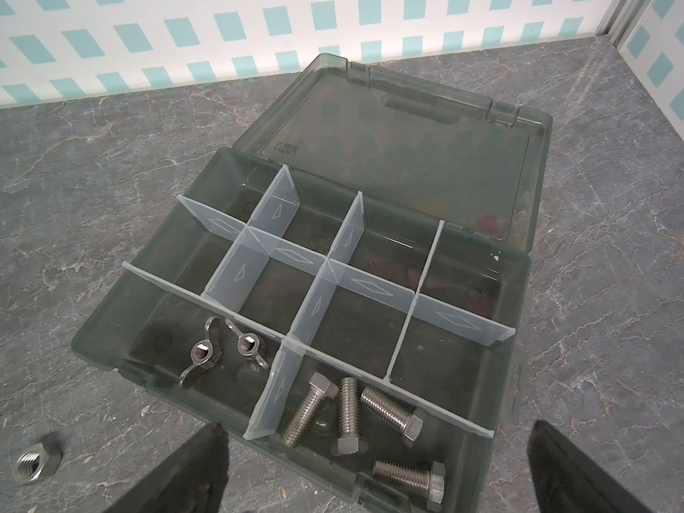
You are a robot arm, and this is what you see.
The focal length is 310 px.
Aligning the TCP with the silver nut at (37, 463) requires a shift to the left.
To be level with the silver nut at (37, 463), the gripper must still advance 8.6 centimetres.
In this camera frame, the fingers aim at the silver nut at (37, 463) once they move down.
